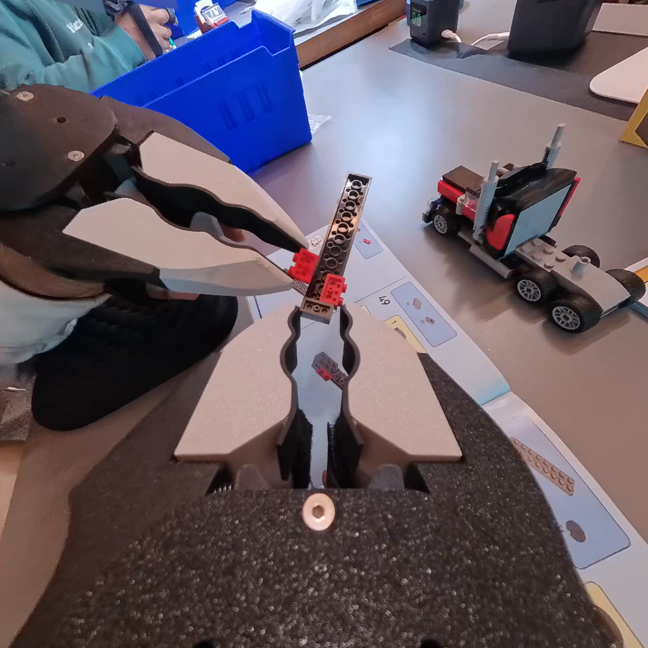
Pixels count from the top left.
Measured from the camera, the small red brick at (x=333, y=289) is 14.0cm away.
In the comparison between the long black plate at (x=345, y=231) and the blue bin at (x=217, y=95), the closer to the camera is the long black plate.
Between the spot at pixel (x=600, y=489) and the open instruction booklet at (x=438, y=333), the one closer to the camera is the spot at pixel (x=600, y=489).
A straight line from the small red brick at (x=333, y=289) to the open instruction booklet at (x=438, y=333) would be 8.1cm long.
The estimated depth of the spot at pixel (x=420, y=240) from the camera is 22.1cm.
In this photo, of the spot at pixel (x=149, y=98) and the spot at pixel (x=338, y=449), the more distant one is the spot at pixel (x=149, y=98).
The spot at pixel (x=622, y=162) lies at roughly 20.7cm from the camera.
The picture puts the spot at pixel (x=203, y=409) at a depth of 7.4cm.
